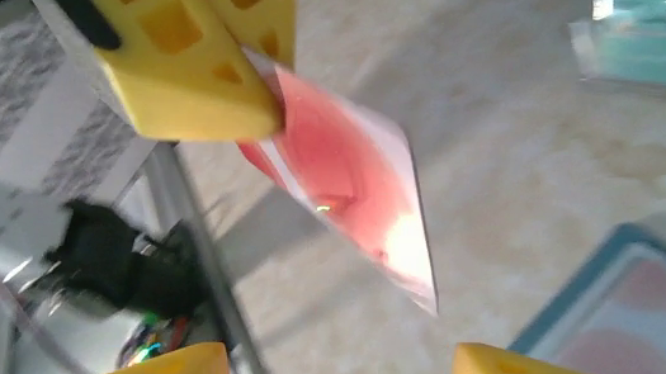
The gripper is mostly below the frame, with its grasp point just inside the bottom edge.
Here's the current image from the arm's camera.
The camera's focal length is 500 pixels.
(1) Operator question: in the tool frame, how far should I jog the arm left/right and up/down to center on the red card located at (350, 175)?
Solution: 0.2 cm right, 2.8 cm up
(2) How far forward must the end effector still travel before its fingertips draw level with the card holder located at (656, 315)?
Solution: 10.5 cm
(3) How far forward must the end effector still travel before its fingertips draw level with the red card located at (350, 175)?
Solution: 2.6 cm
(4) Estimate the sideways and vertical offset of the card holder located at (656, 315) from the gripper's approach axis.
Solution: 14.4 cm right, 7.9 cm down
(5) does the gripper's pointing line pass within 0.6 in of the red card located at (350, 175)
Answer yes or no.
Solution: no
